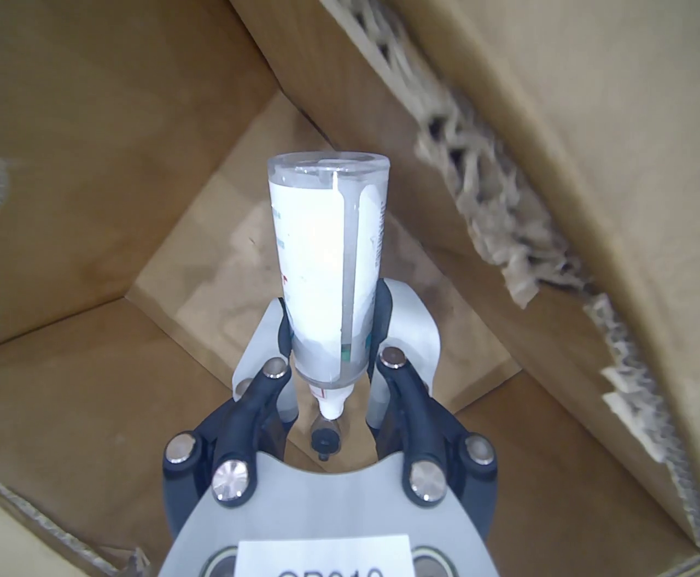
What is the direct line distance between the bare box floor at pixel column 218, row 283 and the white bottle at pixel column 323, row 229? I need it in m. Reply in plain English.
The real-world distance between the bare box floor at pixel column 218, row 283 and the white bottle at pixel column 323, row 229 is approximately 0.173 meters.
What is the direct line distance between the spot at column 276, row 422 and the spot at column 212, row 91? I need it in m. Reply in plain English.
The real-world distance between the spot at column 276, row 422 and the spot at column 212, row 91 is approximately 0.155 meters.
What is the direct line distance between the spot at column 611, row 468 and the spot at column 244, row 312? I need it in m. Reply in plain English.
The real-world distance between the spot at column 611, row 468 and the spot at column 244, row 312 is approximately 0.268 meters.
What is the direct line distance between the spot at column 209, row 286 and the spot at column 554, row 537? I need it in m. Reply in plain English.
The real-world distance between the spot at column 209, row 286 and the spot at column 554, row 537 is approximately 0.284 meters.
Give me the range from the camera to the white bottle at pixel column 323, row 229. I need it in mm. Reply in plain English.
In this image, the depth of the white bottle at pixel column 323, row 229 is roughly 81 millimeters.
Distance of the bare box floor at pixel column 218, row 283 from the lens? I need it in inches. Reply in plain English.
Relative to the camera, the bare box floor at pixel column 218, row 283 sits at a depth of 8.8 inches.
